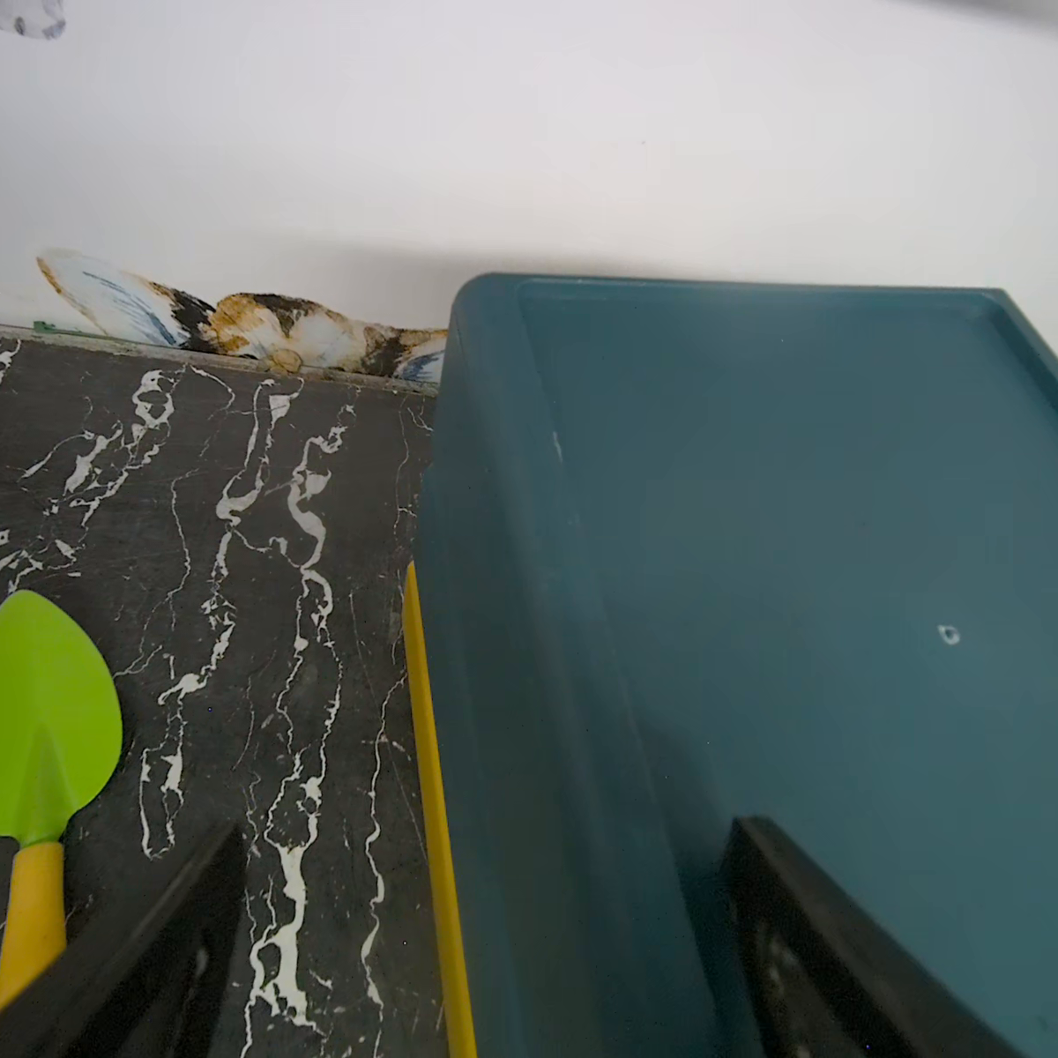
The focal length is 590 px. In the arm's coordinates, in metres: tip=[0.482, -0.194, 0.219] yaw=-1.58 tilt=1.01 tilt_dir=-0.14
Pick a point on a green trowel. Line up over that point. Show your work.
Green trowel: pixel (31, 725)
Where the gripper would land: (397, 873)
Gap right in the picture ≈ -0.170 m
Gap up in the picture ≈ 0.056 m
Picture right, in the arm's axes = (cos(yaw), sin(yaw)) = (cos(-1.58), sin(-1.58)) = (-0.009, -1.000)
Picture up, in the arm's axes = (-sin(yaw), cos(yaw)) = (1.000, -0.009)
Move = gap right × picture right + gap up × picture up = -0.170 × (-0.009, -1.000) + 0.056 × (1.000, -0.009) = (0.058, 0.169) m
Target = tip + move = (0.482, -0.194) + (0.058, 0.169) = (0.540, -0.025) m
Distance to move = √(0.058² + 0.169²) = 0.179 m
Lined up before moving (within 0.02 m)? 0.179 ≥ 0.02, so no
